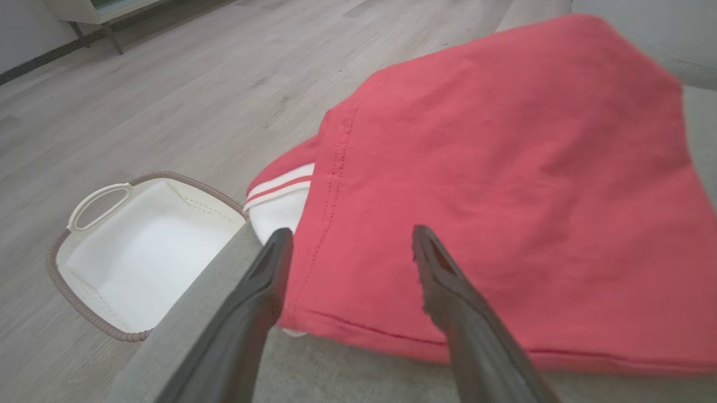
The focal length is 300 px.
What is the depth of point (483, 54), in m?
0.166
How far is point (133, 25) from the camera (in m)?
1.669
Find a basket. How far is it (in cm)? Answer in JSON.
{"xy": [126, 260], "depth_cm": 50.2}
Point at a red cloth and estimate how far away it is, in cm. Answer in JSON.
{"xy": [503, 141], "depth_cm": 14.3}
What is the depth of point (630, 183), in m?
0.135
